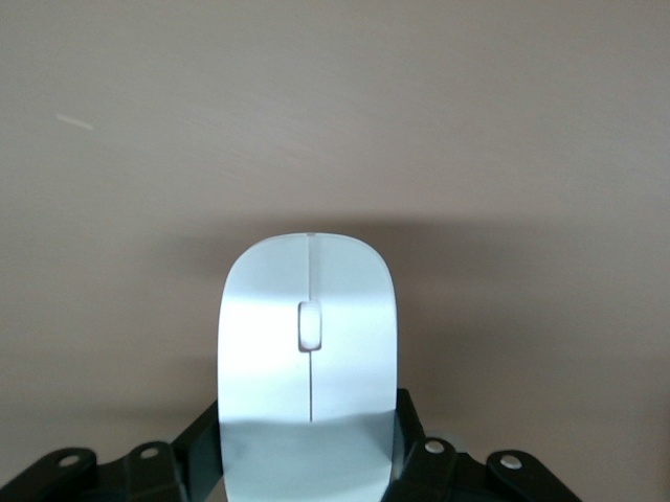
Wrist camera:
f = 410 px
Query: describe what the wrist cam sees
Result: A white mouse with a scroll wheel sits between two black gripper fingers in front of a plain beige-grey surface with soft shadows on it.
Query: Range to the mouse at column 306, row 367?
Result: Depth: 12.9 cm.
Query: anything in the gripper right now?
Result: yes, a white computer mouse
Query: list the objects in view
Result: white computer mouse, black gripper fingers, plain beige surface
